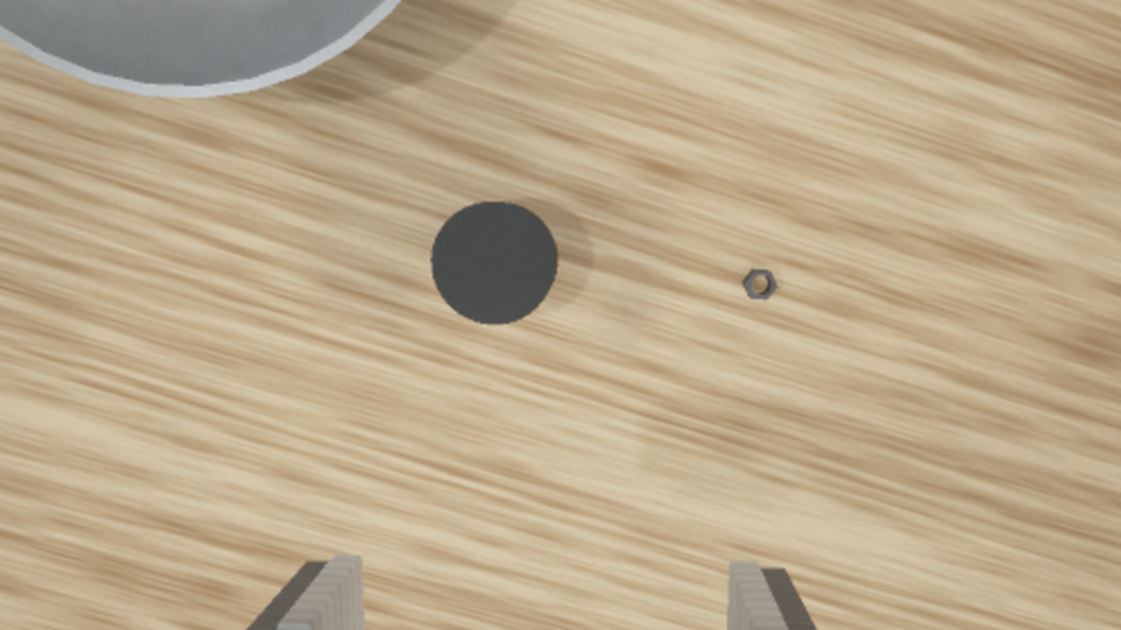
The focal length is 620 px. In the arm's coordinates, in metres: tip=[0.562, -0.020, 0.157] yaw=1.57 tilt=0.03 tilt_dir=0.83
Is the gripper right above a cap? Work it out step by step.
Cap: at (494, 261)
Where the gripper would land: (567, 426)
Offset right in the picture ≈ -0.022 m
Offset up in the picture ≈ 0.059 m
Picture right, in the arm's axes = (cos(yaw), sin(yaw)) = (cos(1.57), sin(1.57)) = (0.001, 1.000)
Picture up, in the arm's axes = (-sin(yaw), cos(yaw)) = (-1.000, 0.001)
Move = offset right × picture right + offset up × picture up = -0.022 × (0.001, 1.000) + 0.059 × (-1.000, 0.001) = (-0.059, -0.022) m
Target = tip + move = (0.562, -0.020) + (-0.059, -0.022) = (0.503, -0.042) m
Length of the move = √((-0.059)² + (-0.022)²) = 0.063 m
Lined up (within 0.02 m)? 0.063 ≥ 0.02, so no
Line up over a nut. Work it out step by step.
Nut: at (768, 288)
Where the gripper would land: (567, 426)
Offset right in the picture ≈ 0.068 m
Offset up in the picture ≈ 0.049 m
Picture right, in the arm's axes = (cos(yaw), sin(yaw)) = (cos(1.57), sin(1.57)) = (0.001, 1.000)
Picture up, in the arm's axes = (-sin(yaw), cos(yaw)) = (-1.000, 0.001)
Move = offset right × picture right + offset up × picture up = 0.068 × (0.001, 1.000) + 0.049 × (-1.000, 0.001) = (-0.049, 0.068) m
Target = tip + move = (0.562, -0.020) + (-0.049, 0.068) = (0.513, 0.048) m
Length of the move = √((-0.049)² + 0.068²) = 0.084 m
Lined up to begin with (within 0.02 m)? 0.084 ≥ 0.02, so no
